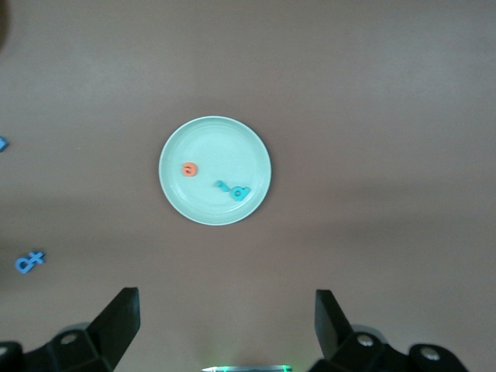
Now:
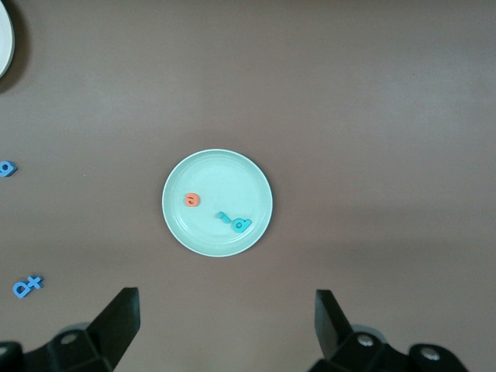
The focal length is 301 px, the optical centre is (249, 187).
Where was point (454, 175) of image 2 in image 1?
[453, 136]
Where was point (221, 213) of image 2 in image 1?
[219, 182]
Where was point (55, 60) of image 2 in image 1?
[37, 26]
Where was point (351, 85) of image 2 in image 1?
[348, 45]
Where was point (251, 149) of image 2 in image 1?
[247, 116]
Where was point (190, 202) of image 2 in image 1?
[187, 172]
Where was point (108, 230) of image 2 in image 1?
[107, 203]
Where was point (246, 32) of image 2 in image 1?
out of view
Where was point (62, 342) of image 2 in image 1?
on the gripper
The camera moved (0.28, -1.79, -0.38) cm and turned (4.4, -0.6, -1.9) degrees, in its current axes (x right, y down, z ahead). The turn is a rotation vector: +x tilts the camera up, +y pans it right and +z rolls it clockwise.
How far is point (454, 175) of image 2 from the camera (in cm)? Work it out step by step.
In image 1: (453, 136)
Lens distortion: small
Without the rotation = (453, 136) rotated by (-4.4, 0.6, 1.9) degrees = (457, 166)
Parallax in y = 166 - 175 = -9 px, too small to triangulate
Estimated depth ≈ 55.2 cm
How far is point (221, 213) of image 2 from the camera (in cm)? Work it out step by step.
In image 1: (219, 182)
Lens distortion: small
Without the rotation = (219, 182) rotated by (-4.4, 0.6, 1.9) degrees = (222, 204)
Parallax in y = 204 - 213 = -9 px, too small to triangulate
Estimated depth ≈ 56.0 cm
